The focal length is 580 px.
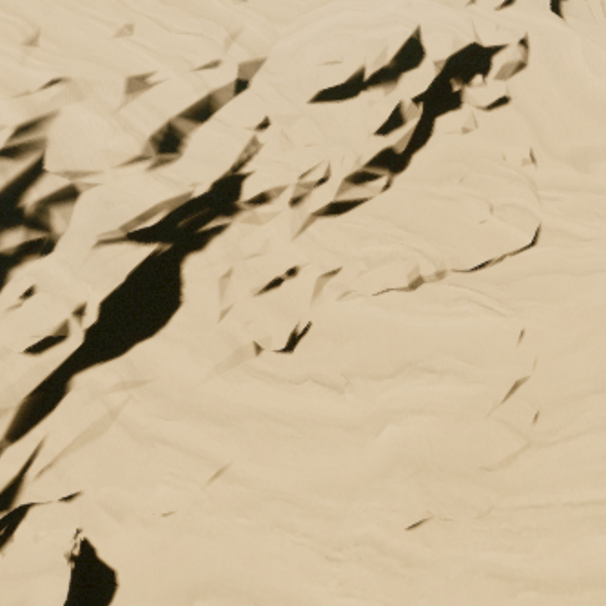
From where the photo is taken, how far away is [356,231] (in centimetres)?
1800

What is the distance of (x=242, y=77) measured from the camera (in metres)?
17.0

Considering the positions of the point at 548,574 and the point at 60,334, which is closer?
the point at 548,574

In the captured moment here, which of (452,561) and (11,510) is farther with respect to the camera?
(11,510)

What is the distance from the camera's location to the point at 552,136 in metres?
17.9

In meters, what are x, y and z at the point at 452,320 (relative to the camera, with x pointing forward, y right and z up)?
(16.57, 4.33, -0.43)

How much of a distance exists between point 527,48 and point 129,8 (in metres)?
12.6

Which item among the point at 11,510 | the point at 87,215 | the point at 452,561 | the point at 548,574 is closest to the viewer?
the point at 548,574

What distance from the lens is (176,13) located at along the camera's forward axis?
17434mm

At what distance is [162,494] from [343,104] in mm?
12152

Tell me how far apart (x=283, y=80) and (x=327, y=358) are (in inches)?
337

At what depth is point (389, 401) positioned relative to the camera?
646 inches

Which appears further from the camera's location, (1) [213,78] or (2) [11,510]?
(2) [11,510]

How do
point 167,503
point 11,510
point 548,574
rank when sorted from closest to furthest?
point 548,574 < point 167,503 < point 11,510

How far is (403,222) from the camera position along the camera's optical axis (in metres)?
17.7

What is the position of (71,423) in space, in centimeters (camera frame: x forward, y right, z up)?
(1807, -641, -320)

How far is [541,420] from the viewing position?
1517cm

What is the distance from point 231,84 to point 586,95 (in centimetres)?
1140

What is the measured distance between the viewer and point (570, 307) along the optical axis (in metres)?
15.9

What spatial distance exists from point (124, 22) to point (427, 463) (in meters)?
15.1

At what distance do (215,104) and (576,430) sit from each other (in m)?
13.3

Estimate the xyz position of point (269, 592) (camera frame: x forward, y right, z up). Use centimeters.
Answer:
(1575, -68, -685)

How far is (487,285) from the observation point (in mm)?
17054
